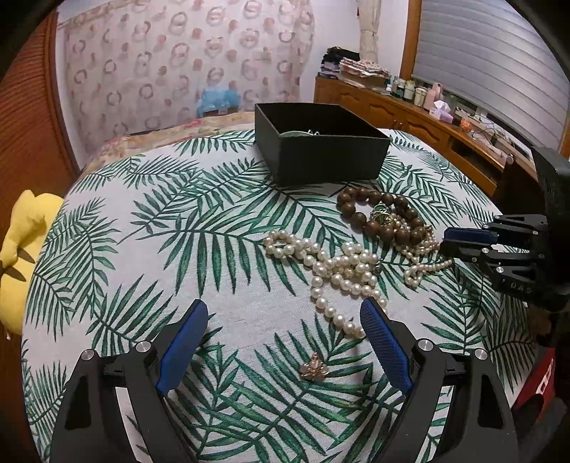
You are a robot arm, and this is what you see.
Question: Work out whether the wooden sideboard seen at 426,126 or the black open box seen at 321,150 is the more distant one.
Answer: The wooden sideboard

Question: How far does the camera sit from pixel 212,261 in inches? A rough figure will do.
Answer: About 6 inches

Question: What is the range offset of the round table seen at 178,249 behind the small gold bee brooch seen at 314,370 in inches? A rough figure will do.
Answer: About 2 inches

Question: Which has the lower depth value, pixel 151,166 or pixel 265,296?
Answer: Pixel 265,296

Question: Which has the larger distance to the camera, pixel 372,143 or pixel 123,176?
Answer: Pixel 123,176

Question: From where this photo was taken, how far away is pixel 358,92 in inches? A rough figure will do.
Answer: About 54 inches

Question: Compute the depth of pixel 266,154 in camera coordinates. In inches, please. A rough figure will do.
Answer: About 9 inches

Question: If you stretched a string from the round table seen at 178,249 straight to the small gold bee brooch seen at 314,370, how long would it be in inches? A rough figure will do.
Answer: About 5 inches

